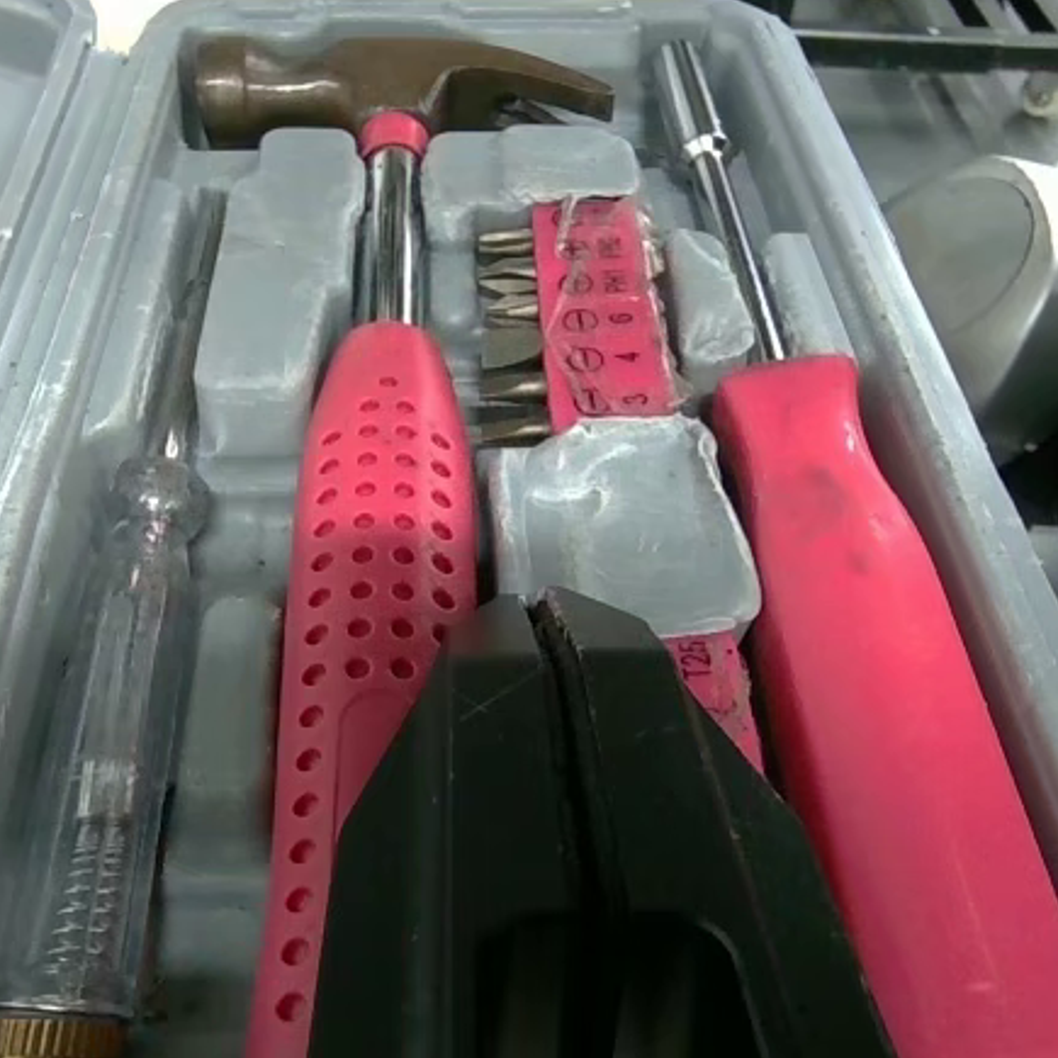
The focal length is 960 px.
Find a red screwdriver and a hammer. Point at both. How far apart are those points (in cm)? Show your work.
Red screwdriver: pixel (886, 747), depth ≈ 9.1 cm
Hammer: pixel (383, 563), depth ≈ 10.2 cm
Gap in the image plane ≈ 5.2 cm
Depth gap = 10.2 − 9.1 = 1.1 cm
Straight-line distance = √(gap in the image plane² + depth gap²) = √(5.2² + 1.1²) = 5.3 cm
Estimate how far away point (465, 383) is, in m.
0.129
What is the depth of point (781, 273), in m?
0.136
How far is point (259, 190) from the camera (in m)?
0.138
